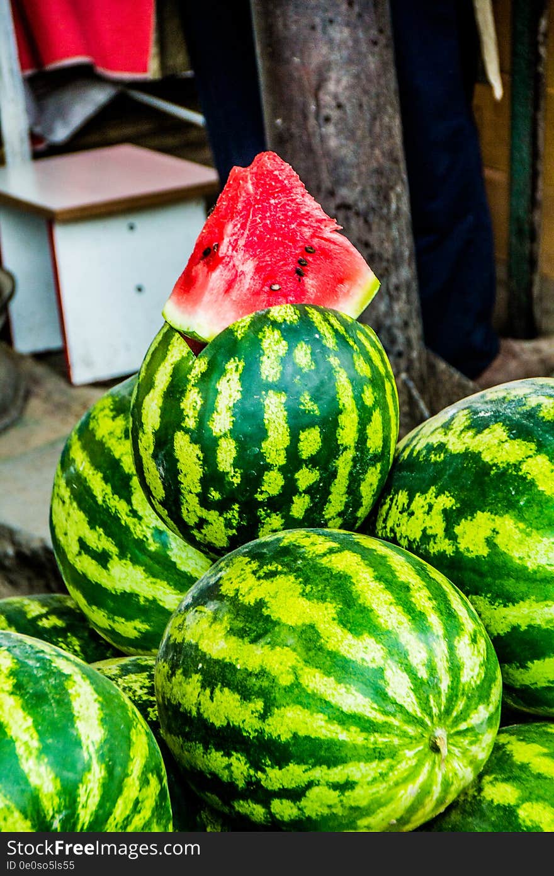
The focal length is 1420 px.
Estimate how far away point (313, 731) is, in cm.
104.5
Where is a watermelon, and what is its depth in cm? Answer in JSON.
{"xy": [327, 684], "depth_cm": 105.3}
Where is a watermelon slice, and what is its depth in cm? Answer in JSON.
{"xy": [266, 255], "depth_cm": 127.7}
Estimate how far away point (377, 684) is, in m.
1.053
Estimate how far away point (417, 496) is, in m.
1.238
